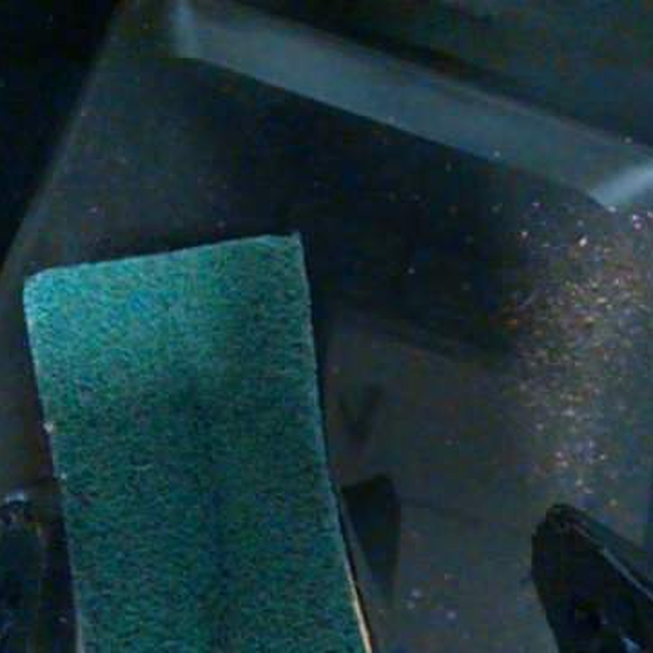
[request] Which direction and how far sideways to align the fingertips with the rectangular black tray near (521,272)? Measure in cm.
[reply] 6.2 right
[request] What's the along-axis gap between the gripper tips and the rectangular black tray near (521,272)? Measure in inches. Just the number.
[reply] 3.0
